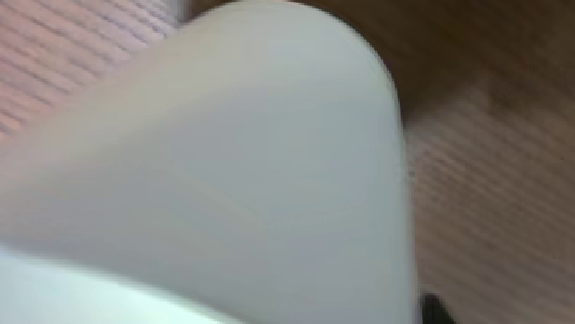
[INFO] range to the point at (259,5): 11.4cm
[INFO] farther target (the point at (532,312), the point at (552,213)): The point at (532,312)
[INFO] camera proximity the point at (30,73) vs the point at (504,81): The point at (504,81)
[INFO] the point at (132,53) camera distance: 13.3cm
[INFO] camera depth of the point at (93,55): 13.7cm
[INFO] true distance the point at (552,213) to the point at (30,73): 14.8cm
